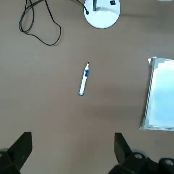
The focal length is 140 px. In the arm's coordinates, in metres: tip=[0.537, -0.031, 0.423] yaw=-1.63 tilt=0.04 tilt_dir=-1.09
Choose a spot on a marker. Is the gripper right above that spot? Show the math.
Marker: pixel (84, 78)
Going straight down, the gripper lands at: (77, 90)
Gap right in the picture ≈ 0.026 m
Gap up in the picture ≈ 0.049 m
Picture right, in the arm's axes = (cos(yaw), sin(yaw)) = (cos(-1.63), sin(-1.63)) = (-0.059, -0.998)
Picture up, in the arm's axes = (-sin(yaw), cos(yaw)) = (0.998, -0.059)
Move = gap right * picture right + gap up * picture up = 0.026 * (-0.059, -0.998) + 0.049 * (0.998, -0.059) = (0.047, -0.029) m
Target = tip + move = (0.537, -0.031) + (0.047, -0.029) = (0.584, -0.060) m
Length of the move = sqrt(0.047^2 + (-0.029)^2) = 0.055 m
Lined up (within 0.02 m)? 0.055 >= 0.02, so no
